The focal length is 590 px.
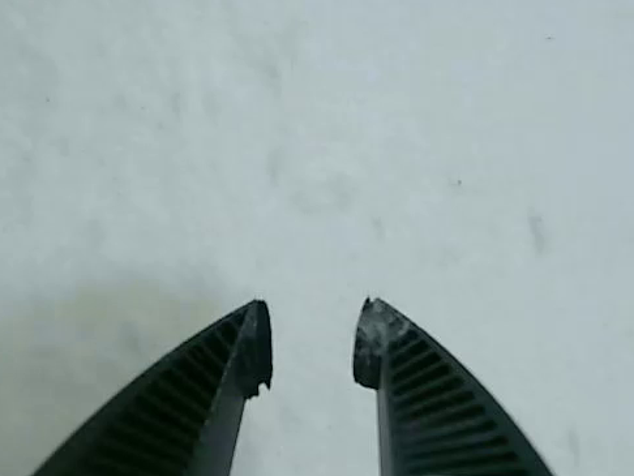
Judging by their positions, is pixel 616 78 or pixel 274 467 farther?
pixel 616 78

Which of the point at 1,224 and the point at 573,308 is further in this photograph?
the point at 573,308

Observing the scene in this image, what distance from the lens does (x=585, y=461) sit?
0.199 m

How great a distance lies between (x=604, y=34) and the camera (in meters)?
0.259

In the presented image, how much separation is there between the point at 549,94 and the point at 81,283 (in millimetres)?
188

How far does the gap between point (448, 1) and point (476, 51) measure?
2.2 cm

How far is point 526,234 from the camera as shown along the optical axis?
0.214 meters

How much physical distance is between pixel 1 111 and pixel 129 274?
0.056 metres

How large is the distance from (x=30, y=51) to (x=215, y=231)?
0.074 meters

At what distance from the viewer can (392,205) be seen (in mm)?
199

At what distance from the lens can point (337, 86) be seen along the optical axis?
0.203 m

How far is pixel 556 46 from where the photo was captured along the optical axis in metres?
0.246

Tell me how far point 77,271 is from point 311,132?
8.5cm

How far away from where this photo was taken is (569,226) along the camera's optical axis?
8.73 inches

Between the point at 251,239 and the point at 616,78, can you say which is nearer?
the point at 251,239

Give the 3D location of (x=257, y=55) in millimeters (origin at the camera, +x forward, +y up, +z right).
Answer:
(195, 60, -19)

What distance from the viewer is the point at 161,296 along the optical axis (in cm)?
16.4

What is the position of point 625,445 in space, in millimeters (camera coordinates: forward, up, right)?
(206, -74, 109)

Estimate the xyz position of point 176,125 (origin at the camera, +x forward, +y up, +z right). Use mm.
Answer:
(179, 34, -42)

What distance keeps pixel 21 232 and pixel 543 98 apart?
0.192 m

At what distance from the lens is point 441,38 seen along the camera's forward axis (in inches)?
8.85
